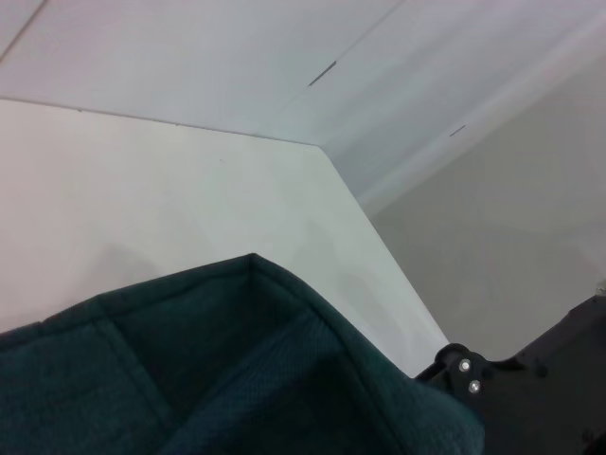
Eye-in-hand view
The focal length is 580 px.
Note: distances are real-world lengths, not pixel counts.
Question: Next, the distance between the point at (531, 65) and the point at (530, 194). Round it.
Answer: 42 cm

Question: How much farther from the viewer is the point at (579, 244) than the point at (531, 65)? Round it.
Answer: 31 cm

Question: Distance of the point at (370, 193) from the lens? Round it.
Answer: 140 cm

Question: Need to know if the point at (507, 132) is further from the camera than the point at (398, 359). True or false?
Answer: true

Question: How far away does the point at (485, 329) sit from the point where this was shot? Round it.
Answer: 151 cm

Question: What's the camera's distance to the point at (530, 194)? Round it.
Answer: 144 cm

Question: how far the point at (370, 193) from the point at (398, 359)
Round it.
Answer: 71 cm

